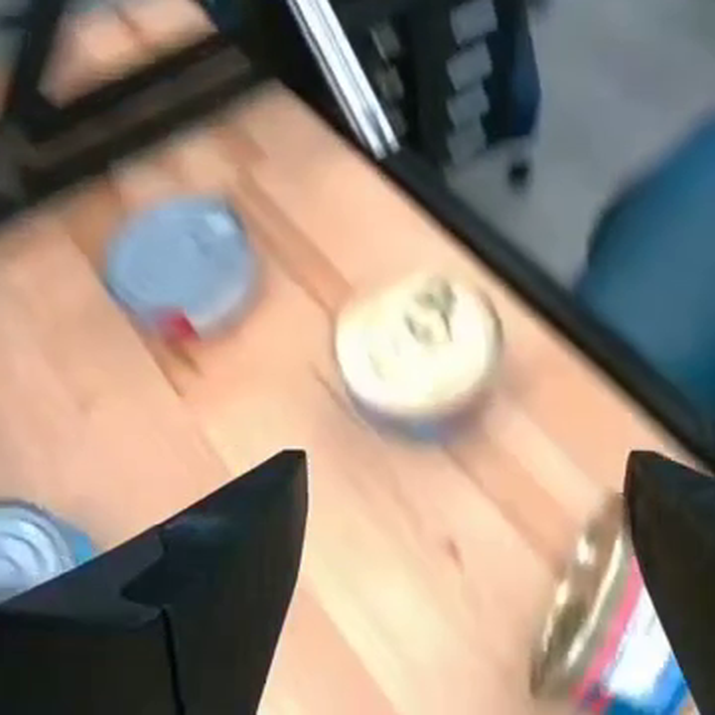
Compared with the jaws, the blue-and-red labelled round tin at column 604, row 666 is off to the right.
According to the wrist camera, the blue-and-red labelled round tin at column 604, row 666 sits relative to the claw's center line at 11.4 cm down.
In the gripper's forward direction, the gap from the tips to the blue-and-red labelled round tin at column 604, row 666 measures 7.1 cm.
